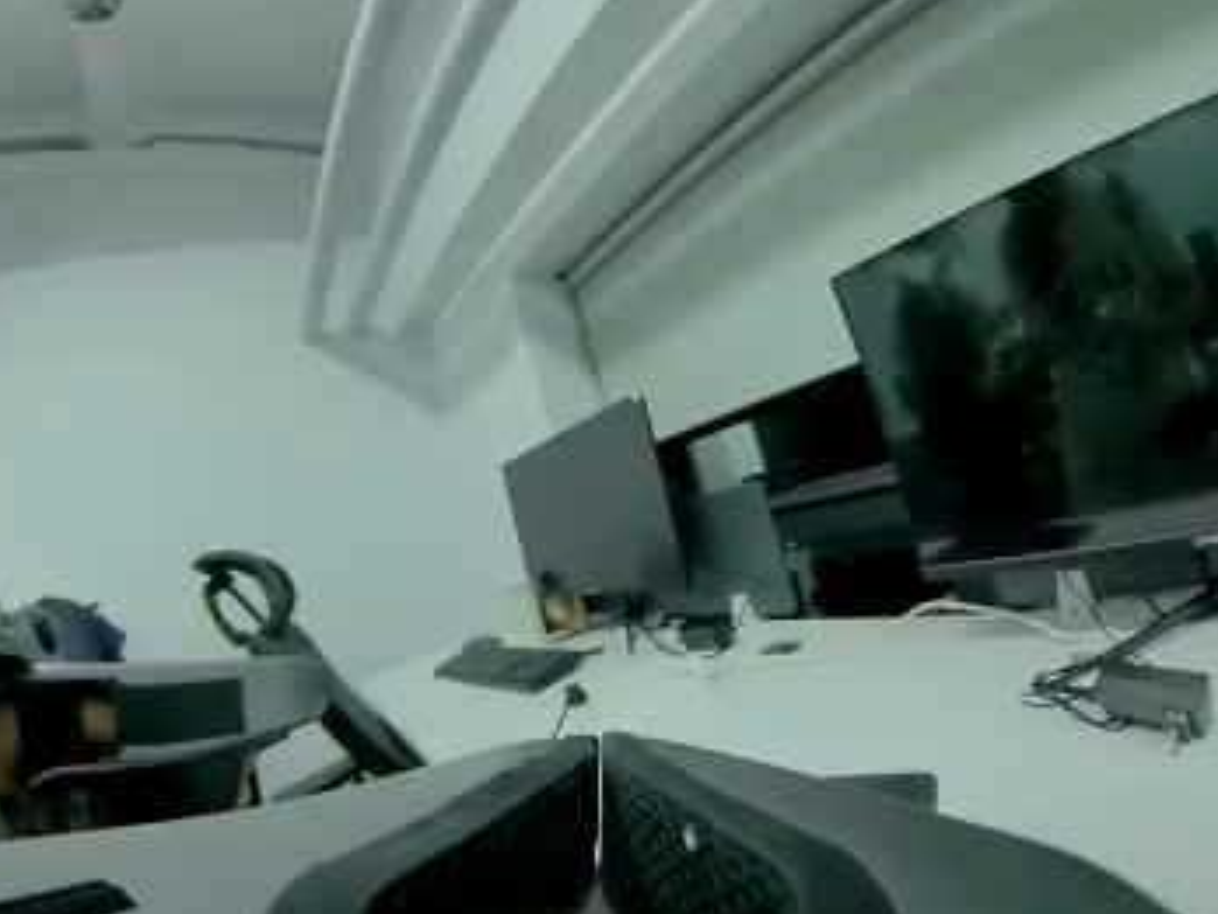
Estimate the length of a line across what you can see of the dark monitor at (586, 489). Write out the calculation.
Real size: about 34.4 cm
Edges: (571, 429), (613, 592)
Size in the image = sqrt((613 - 571)^2 + (592 - 429)^2) = 168 px
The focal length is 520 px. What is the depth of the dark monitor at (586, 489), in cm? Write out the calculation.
Distance = focal length * real size / size in the image = 520 * 34.4 / 168 = 106.5 cm
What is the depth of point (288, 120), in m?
1.982
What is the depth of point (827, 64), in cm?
78.4
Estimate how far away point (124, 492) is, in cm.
141.5
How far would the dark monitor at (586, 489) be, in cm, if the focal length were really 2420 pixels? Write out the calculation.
Distance = focal length * real size / size in the image = 2420 * 34.4 / 168 = 495.5 cm
